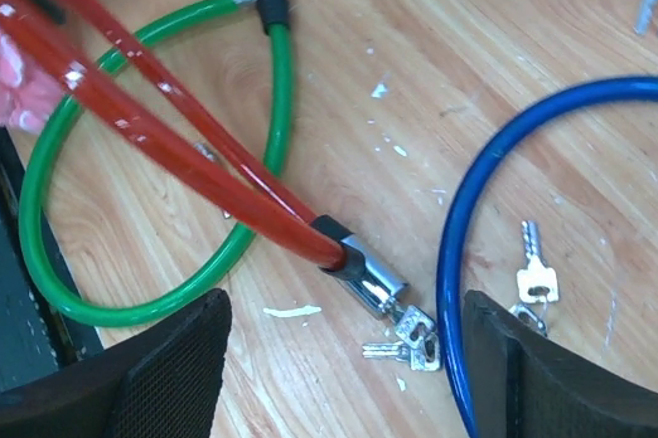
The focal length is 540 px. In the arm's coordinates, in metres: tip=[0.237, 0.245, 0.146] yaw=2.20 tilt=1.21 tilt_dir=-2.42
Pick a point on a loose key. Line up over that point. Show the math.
Loose key: at (535, 277)
Spot straight below the gripper: (422, 353)
Error right in the image ≈ 0.056 m
Error up in the image ≈ 0.035 m
Image right, in the arm's axes = (cos(yaw), sin(yaw)) = (cos(2.20), sin(2.20)) = (-0.589, 0.808)
Image up, in the arm's axes = (-sin(yaw), cos(yaw)) = (-0.808, -0.589)
Move = error right * image right + error up * image up = 0.056 * (-0.589, 0.808) + 0.035 * (-0.808, -0.589) = (-0.061, 0.025) m
New position = tip + move = (0.237, 0.245) + (-0.061, 0.025) = (0.176, 0.270) m
Distance to move = sqrt((-0.061)^2 + 0.025^2) = 0.066 m
Lined up before the move (within 0.02 m)? 0.066 >= 0.02, so no
